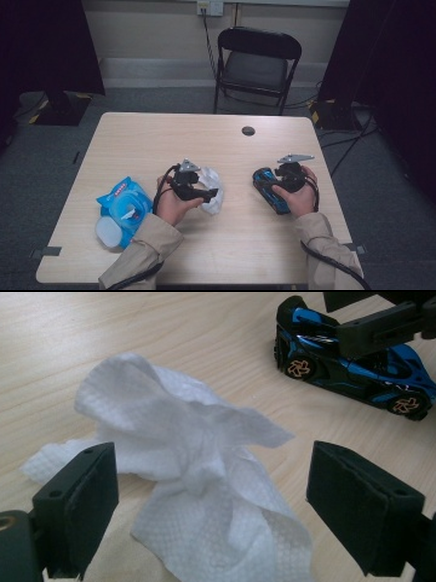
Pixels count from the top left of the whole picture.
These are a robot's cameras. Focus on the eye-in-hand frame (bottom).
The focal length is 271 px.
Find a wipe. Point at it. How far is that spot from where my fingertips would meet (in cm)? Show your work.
Where the fingertips would meet: at (210, 459), depth ≈ 11.4 cm
Wipe: at (191, 460), depth ≈ 12.8 cm
Forward = object depth - fingertip depth = 12.8 - 11.4 = 1.4 cm
Right of the fingertips ≈ -0.8 cm
Down from the fingertips ≈ 0.2 cm
Straight-line distance = sqrt(forward^2 + right^2 + down^2) = sqrt(1.4^2 + (-0.8)^2 + 0.2^2) = 1.6 cm
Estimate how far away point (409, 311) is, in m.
0.157
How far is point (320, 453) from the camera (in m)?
0.090
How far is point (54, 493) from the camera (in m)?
0.064
